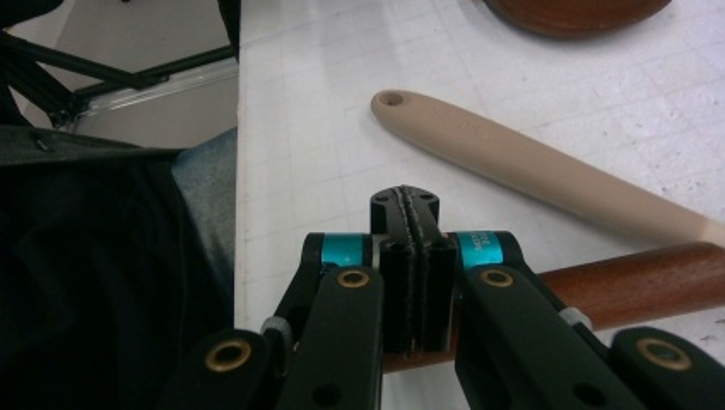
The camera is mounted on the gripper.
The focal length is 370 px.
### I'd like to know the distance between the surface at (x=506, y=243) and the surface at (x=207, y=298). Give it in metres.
Just about 0.201 metres.

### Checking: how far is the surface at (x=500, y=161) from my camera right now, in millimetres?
Maybe 139 millimetres.

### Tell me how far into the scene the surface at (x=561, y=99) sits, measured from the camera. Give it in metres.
Its depth is about 0.167 metres.

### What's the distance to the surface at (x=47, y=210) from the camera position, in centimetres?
Estimated at 21.3 centimetres.

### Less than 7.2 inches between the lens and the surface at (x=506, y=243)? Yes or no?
yes

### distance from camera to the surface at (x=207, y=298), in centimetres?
I'd estimate 22.9 centimetres.

